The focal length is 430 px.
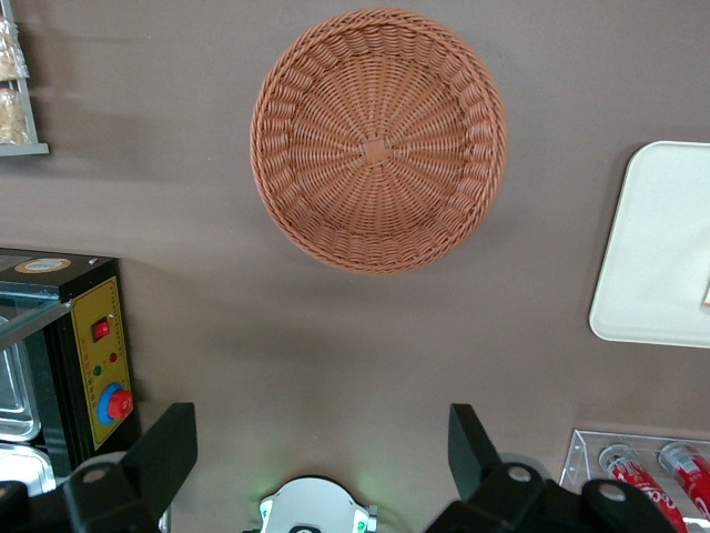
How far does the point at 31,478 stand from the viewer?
617 mm

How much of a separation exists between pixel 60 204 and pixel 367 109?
447 mm

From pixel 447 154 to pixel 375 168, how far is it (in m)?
0.090

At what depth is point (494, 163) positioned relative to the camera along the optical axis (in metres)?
0.481

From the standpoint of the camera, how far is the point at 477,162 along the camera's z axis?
50.6cm

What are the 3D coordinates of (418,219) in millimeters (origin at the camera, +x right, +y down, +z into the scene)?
(78, -68, 555)

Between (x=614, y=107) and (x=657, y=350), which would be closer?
(x=614, y=107)

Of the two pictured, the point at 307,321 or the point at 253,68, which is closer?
the point at 253,68

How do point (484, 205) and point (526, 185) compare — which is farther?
point (526, 185)

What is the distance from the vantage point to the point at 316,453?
27.79 inches

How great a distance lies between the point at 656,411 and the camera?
2.080ft

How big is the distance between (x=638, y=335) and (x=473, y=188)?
1.074 feet

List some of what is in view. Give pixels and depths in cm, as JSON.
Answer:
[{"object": "yellow panel", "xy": [95, 366], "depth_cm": 58.3}]

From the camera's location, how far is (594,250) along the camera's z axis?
0.564 meters

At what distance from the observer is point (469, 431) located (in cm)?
12.5

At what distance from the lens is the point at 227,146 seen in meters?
0.555

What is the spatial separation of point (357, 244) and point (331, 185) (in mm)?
82

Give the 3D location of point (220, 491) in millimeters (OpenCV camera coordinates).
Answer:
(-241, 383, 748)
